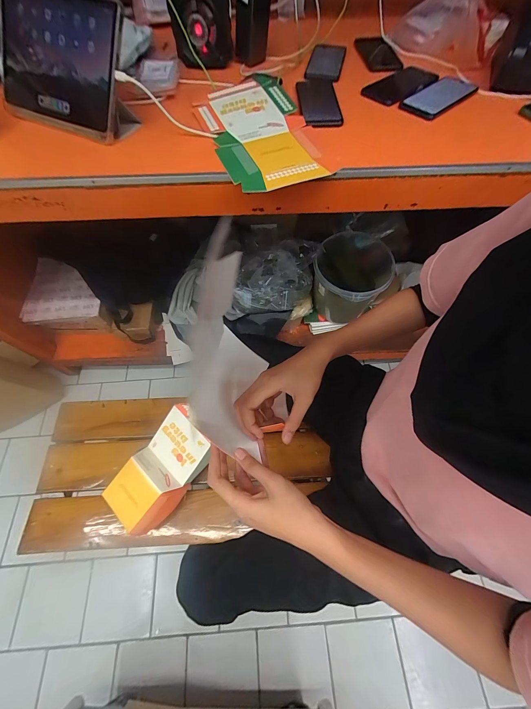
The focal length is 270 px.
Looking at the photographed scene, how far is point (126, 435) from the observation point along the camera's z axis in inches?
23.75

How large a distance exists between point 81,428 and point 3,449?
0.735 m

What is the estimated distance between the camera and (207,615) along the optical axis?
45.1cm

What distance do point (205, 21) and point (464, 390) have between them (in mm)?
840

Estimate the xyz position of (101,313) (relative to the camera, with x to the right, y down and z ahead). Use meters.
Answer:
(-0.576, -0.145, 0.945)

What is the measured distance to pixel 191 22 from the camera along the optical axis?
526mm

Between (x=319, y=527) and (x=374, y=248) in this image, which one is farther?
(x=374, y=248)

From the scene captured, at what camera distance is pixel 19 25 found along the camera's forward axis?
0.502m

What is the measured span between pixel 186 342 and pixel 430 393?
0.892 meters

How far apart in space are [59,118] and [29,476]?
1.106 m

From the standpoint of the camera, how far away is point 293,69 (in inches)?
22.58

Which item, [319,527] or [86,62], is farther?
[86,62]

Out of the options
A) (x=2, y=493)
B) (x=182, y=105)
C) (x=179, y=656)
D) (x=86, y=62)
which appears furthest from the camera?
(x=2, y=493)

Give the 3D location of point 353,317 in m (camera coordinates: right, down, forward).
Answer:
(0.327, -0.139, 1.002)

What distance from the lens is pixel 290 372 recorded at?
319mm

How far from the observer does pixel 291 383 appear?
0.315 m

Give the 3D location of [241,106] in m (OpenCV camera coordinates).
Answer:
(-0.044, -0.458, 0.498)

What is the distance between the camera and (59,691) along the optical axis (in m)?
0.727

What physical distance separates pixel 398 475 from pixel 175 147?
62.4 centimetres

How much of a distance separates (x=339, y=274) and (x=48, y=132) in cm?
92.8

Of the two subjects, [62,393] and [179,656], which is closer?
[179,656]

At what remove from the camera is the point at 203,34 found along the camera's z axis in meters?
0.570

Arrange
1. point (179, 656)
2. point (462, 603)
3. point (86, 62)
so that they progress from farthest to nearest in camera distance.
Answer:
point (179, 656) > point (86, 62) > point (462, 603)
